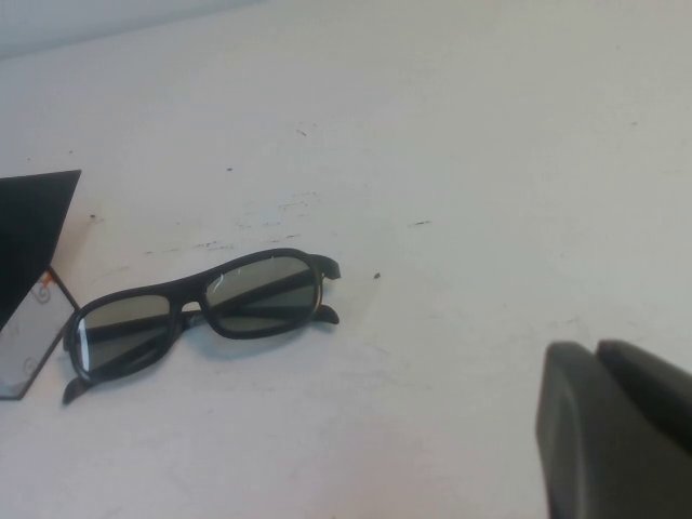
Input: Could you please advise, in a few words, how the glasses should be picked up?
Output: Gently, by the frame, avoiding the lenses.
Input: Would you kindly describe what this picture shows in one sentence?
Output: A pair of dark-framed glasses with tinted lenses lies on a pale, scuffed surface, with a black object and a patterned white item at the left edge and a dark, blurry shape at the lower right.
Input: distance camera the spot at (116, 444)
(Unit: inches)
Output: 13.3
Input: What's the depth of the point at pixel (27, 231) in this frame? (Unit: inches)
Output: 15.4
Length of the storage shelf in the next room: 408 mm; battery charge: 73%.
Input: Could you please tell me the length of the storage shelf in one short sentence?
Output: The storage shelf is 408 mm long.
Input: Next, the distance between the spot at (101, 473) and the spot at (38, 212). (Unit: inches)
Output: 6.5
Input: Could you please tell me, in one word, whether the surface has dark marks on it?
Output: Yes
